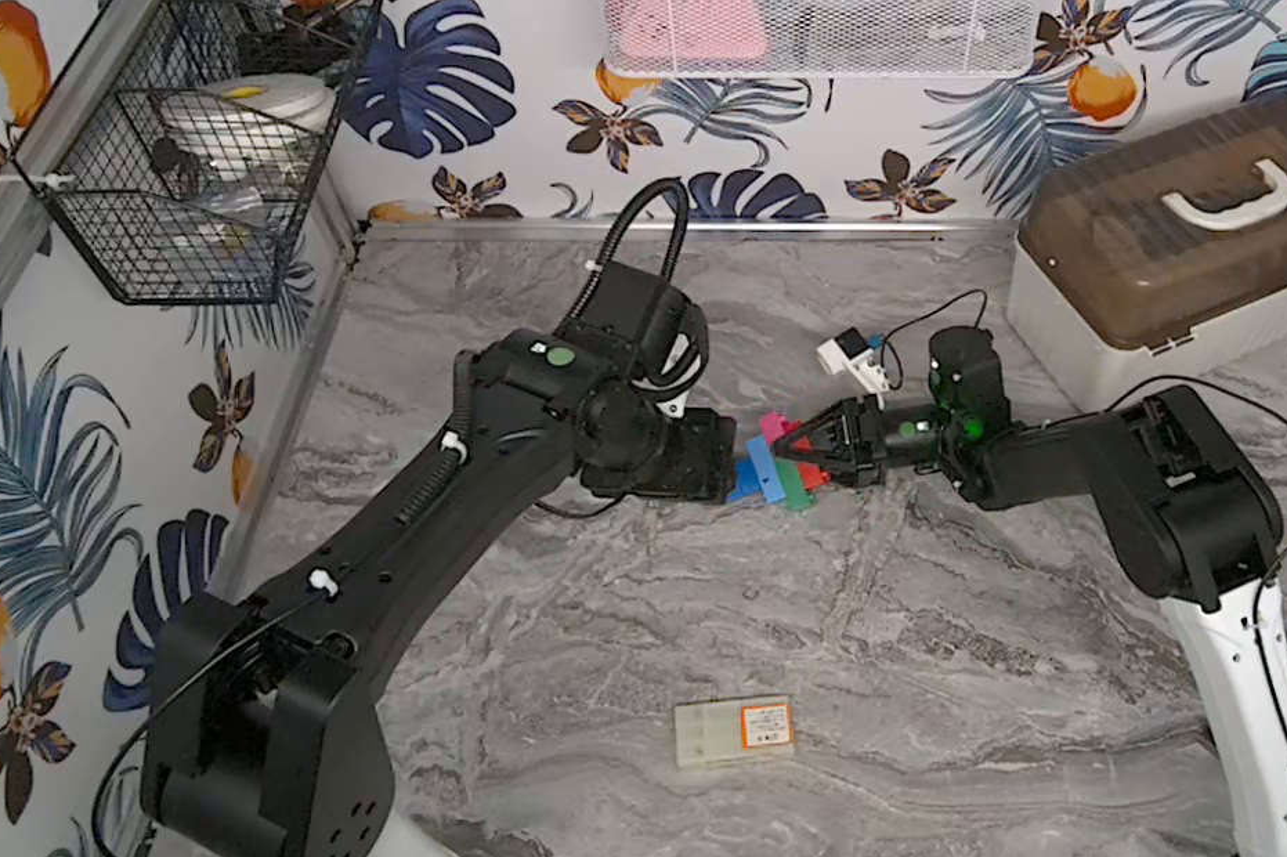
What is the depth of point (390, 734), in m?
0.87
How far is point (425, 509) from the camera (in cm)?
50.7
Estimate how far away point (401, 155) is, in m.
1.20
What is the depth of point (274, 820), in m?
0.44
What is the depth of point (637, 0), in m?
0.94
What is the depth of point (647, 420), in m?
0.71
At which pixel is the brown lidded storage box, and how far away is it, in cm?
(1260, 203), 96.7 cm
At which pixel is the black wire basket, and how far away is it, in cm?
(180, 143), 84.3 cm
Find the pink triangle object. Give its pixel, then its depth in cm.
(704, 4), 91.9 cm
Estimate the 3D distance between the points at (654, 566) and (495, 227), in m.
0.53
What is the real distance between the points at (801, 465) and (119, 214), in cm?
59.7
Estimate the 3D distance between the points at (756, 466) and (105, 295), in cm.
54.8
